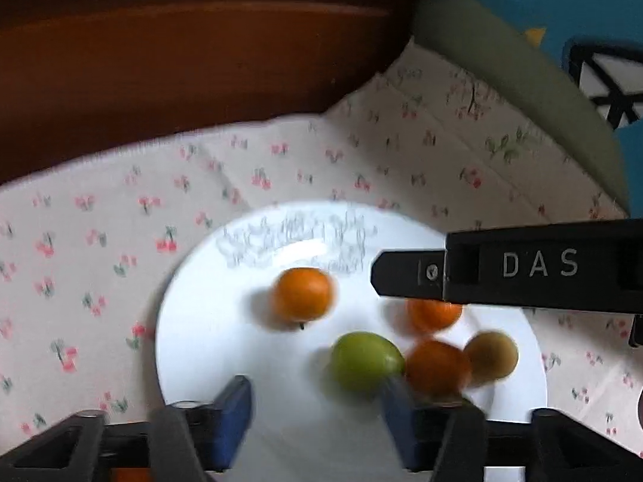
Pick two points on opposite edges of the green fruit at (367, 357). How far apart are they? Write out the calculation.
Actual size ≈ 3.2 cm
Endpoints: (336, 383), (388, 340)
Size in the image = sqrt((388 - 336)^2 + (383 - 340)^2) = 67 px
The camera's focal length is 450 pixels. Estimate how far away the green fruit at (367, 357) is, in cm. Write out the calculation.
Depth = focal length * actual size / size in the image = 450 * 3.2 / 67 = 21.5 cm
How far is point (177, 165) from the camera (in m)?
0.305
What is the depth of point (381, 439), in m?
0.197
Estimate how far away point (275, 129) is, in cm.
35.2
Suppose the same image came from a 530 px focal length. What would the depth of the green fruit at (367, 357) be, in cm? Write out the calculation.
Depth = focal length * actual size / size in the image = 530 * 3.2 / 67 = 25.3 cm
